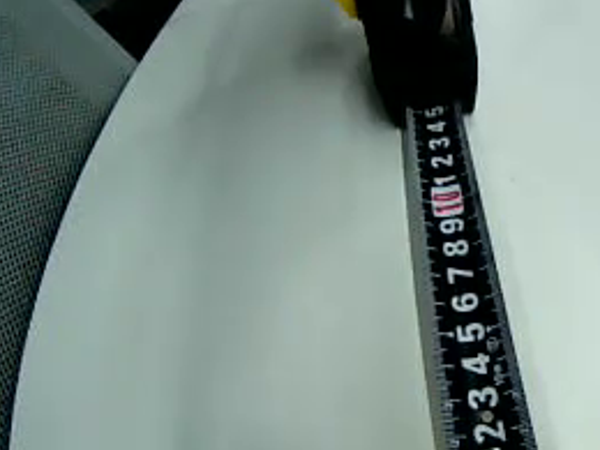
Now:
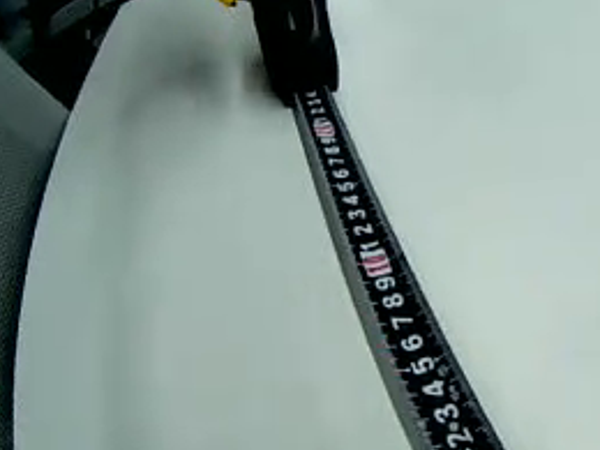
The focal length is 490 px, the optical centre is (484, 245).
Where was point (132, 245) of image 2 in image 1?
[153, 299]
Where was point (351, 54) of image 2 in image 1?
[496, 57]
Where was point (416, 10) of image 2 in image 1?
[589, 7]
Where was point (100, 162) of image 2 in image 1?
[143, 151]
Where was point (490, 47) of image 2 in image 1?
out of view
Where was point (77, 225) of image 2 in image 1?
[99, 238]
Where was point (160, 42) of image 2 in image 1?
out of view
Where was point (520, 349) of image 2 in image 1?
out of view
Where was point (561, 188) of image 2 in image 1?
out of view
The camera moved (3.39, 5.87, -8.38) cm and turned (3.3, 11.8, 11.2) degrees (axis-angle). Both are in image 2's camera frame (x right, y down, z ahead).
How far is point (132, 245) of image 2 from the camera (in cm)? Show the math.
Same point in image 1: (153, 299)
Lens distortion: too large to triangulate
Estimated depth ≈ 21.5 cm
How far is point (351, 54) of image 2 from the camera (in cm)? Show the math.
Same point in image 1: (496, 57)
Lens distortion: too large to triangulate
Estimated depth ≈ 31.5 cm
